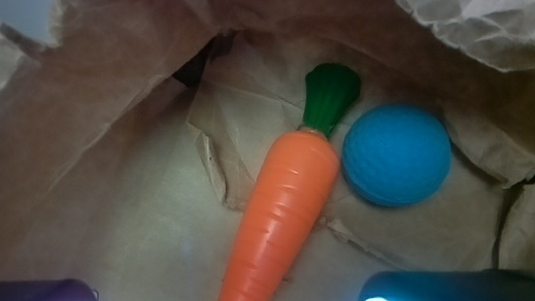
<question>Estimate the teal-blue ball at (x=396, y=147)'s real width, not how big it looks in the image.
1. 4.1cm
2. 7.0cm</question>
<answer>1</answer>
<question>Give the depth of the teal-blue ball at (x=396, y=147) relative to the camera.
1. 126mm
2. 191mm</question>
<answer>1</answer>
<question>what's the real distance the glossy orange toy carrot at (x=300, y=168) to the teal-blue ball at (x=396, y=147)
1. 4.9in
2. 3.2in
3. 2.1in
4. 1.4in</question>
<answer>4</answer>
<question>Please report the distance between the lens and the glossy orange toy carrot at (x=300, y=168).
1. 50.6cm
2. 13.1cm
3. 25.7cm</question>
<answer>2</answer>
